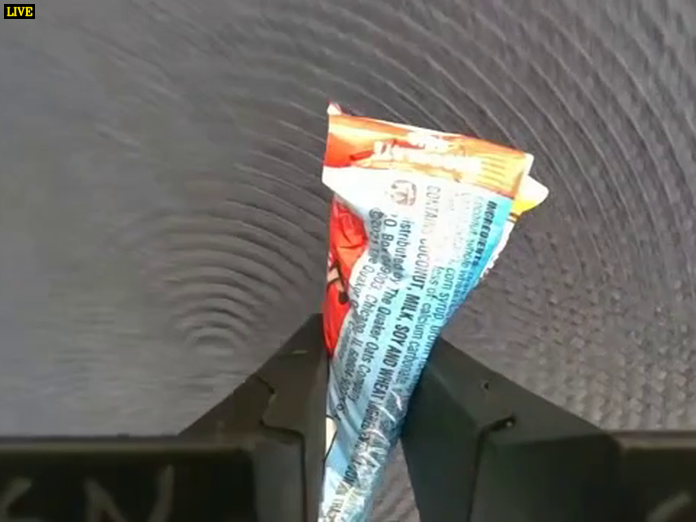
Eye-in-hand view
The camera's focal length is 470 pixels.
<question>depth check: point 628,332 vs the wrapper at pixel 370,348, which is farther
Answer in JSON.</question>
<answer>{"result": "point 628,332"}</answer>
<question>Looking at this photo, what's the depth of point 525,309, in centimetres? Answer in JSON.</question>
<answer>{"result_cm": 13.4}</answer>
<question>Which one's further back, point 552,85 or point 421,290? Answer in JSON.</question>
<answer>{"result": "point 552,85"}</answer>
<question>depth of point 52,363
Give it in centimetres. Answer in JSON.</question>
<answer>{"result_cm": 16.4}</answer>
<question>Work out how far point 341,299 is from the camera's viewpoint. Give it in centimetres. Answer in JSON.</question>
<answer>{"result_cm": 8.6}</answer>
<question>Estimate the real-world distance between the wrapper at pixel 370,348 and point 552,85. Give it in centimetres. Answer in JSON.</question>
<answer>{"result_cm": 8.2}</answer>
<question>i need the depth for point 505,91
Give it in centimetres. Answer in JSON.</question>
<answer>{"result_cm": 12.0}</answer>
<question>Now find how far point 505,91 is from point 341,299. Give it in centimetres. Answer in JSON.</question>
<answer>{"result_cm": 7.2}</answer>
